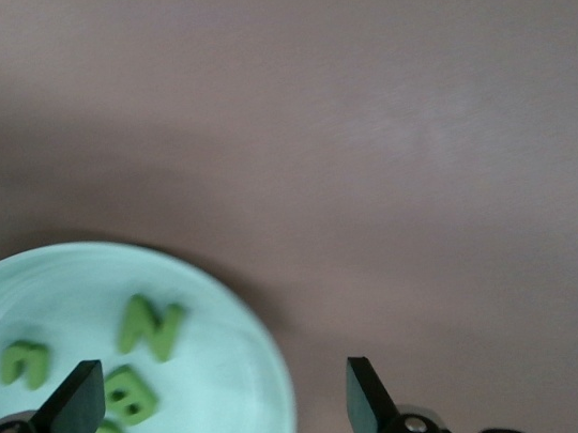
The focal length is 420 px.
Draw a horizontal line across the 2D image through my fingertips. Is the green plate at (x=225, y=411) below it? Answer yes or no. Yes.
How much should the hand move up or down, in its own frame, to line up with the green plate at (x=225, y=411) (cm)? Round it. The TCP, moving up or down in the gripper frame to center on the green plate at (x=225, y=411), needs to go 6 cm down.
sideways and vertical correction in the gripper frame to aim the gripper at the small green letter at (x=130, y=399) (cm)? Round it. It's 6 cm to the left and 5 cm down in the gripper's frame.
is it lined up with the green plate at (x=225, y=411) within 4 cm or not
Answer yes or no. no
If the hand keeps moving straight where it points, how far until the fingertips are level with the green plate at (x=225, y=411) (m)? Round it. Close to 0.07 m.
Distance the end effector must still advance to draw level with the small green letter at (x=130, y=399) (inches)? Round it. 2 in or so.
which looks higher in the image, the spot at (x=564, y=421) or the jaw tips In the image, the jaw tips appear higher than the spot at (x=564, y=421).
